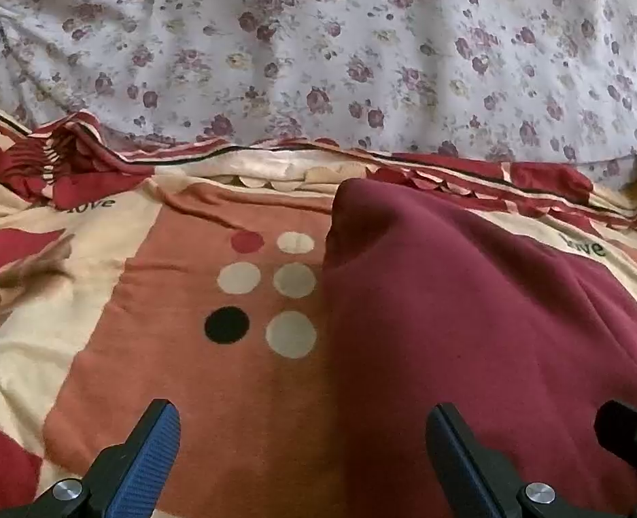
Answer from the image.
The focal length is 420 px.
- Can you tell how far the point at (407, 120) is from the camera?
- 0.459 meters.
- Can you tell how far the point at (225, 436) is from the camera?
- 0.190 meters.
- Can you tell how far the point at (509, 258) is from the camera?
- 0.211 meters.
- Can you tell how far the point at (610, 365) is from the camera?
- 0.164 meters.
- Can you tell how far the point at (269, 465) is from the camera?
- 0.181 meters.
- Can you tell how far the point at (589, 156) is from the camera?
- 0.466 meters.
